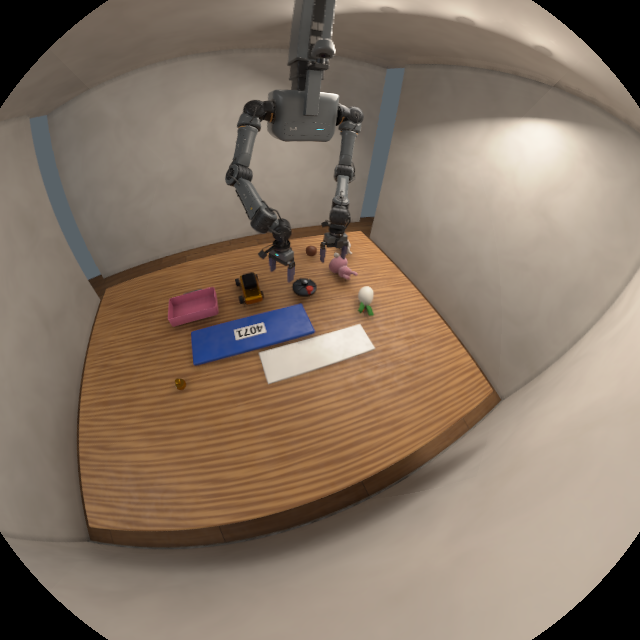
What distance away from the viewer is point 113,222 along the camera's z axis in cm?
168.7

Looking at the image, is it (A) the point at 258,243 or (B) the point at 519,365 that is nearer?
(B) the point at 519,365

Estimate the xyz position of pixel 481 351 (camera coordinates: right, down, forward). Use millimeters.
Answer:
(1415, 276, 1673)

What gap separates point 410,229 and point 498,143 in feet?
4.233

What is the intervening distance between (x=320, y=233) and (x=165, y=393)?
2.615 m

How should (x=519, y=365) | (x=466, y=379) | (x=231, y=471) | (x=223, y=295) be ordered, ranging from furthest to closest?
(x=519, y=365)
(x=223, y=295)
(x=466, y=379)
(x=231, y=471)

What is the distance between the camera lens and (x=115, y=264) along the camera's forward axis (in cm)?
203.4

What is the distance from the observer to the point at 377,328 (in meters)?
0.939

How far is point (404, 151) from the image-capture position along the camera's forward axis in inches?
70.43

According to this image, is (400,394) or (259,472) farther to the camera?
(400,394)

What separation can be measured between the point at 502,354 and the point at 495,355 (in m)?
0.075

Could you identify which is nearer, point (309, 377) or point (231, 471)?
point (231, 471)

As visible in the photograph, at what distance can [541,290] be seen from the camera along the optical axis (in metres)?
1.043

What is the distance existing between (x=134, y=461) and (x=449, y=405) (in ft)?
3.722

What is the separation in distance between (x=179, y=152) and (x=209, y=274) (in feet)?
5.658

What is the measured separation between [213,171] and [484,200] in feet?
8.266

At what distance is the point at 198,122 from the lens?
1420 millimetres

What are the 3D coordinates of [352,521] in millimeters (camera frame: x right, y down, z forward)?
(139, 863, 719)

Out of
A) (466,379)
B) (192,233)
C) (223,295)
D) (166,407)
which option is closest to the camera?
(166,407)

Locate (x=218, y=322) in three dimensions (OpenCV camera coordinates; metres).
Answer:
(-0.417, 0.010, 0.888)

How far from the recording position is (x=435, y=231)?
184.6 cm

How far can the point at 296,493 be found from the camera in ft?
1.728

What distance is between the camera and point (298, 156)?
2131 mm
